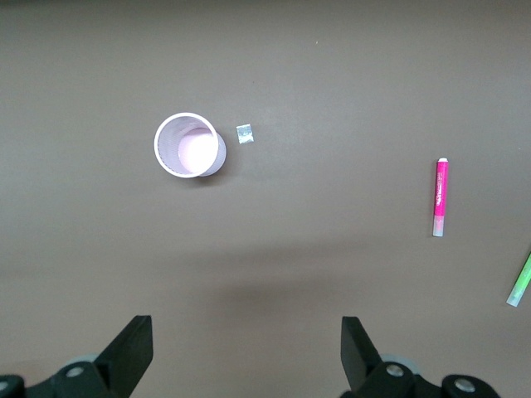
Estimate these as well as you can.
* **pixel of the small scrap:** [244, 134]
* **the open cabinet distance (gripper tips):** Open cabinet not visible.
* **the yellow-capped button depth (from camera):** Yellow-capped button not found.
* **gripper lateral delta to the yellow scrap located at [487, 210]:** No yellow scrap in view.
